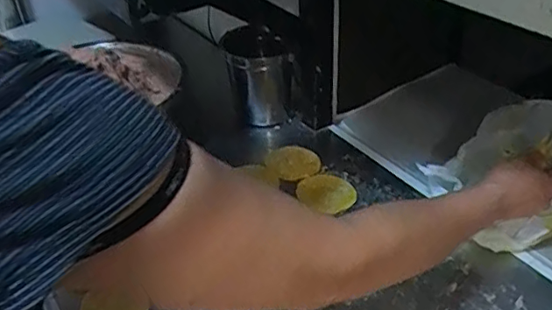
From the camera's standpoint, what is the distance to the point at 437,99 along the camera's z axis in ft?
3.049

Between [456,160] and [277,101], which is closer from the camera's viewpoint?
[456,160]

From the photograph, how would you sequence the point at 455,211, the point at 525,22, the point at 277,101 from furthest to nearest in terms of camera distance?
the point at 277,101 → the point at 525,22 → the point at 455,211

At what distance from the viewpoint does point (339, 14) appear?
85.0cm

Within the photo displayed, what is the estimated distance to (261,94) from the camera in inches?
35.18

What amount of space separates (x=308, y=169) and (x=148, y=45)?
1.048ft

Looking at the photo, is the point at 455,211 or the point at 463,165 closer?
the point at 455,211

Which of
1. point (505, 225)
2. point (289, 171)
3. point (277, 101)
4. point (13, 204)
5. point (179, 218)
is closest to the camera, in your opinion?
point (13, 204)

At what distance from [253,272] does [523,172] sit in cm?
35.9

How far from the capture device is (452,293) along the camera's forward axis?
2.103ft

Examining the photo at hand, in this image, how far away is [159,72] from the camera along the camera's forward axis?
35.36 inches

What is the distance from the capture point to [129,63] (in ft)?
2.940

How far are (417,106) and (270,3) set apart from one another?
0.321m

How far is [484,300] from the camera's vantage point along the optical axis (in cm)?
62.9

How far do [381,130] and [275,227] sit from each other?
1.960 ft

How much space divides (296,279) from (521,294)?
36.2 cm

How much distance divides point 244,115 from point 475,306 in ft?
1.522

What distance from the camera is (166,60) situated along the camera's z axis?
86.7 cm

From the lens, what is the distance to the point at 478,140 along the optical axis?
2.445 feet

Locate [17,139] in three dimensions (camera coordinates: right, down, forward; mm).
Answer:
(-123, -7, 267)

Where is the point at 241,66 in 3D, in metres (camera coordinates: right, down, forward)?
(-0.053, -0.134, 0.852)

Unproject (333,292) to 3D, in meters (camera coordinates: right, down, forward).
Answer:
(0.045, 0.107, 0.436)

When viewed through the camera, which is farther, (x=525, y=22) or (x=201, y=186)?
(x=525, y=22)
